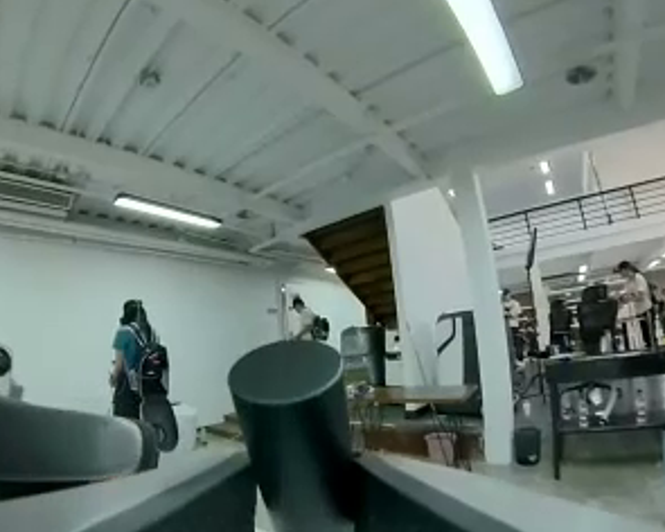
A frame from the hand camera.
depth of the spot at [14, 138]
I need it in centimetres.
Maybe 194.1 cm.
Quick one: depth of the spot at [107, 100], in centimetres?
Depth: 205.1 cm.
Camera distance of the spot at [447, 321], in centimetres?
Estimated at 354.0 cm.
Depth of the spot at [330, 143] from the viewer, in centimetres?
Somewhere near 303.6 cm.
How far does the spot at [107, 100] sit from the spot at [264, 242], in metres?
roughly 2.952 m
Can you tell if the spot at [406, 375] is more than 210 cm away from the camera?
Yep
